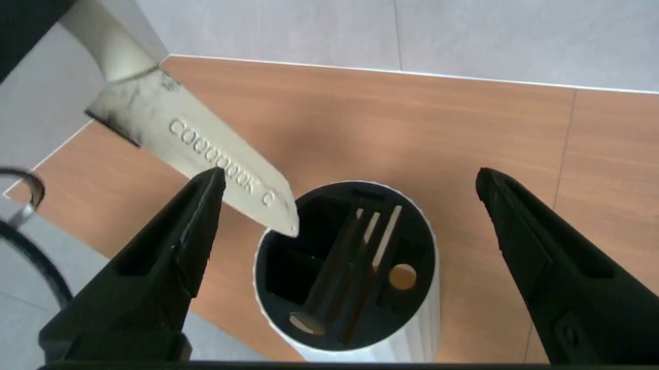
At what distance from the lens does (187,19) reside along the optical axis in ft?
2.86

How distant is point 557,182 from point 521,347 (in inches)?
9.99

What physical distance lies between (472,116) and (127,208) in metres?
0.72

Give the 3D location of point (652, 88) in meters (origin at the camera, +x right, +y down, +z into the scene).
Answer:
(0.488, -0.148, 0.502)

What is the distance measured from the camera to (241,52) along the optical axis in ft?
2.87

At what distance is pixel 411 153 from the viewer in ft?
1.97

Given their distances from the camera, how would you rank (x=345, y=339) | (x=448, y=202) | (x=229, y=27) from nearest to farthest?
(x=345, y=339) < (x=448, y=202) < (x=229, y=27)

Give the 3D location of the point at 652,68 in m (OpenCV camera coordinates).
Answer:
(0.468, -0.172, 0.481)

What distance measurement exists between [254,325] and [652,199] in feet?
1.83

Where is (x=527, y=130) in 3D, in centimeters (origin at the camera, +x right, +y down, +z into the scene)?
(33.2, -9.5, 55.6)

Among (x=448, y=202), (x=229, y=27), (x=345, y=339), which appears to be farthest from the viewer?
(x=229, y=27)

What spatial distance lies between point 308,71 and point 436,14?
331 millimetres

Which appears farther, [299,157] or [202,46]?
[202,46]

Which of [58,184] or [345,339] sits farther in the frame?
[58,184]

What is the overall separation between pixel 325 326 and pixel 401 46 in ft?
1.86

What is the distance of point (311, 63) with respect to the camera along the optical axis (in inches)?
30.94

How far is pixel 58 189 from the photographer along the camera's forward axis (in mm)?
839

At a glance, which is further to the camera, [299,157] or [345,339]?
[299,157]

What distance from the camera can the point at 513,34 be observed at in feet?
1.74

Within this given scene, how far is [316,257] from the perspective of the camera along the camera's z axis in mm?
291

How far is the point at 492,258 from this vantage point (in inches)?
17.39

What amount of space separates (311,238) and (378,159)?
34.1cm

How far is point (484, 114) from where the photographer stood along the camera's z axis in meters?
0.60
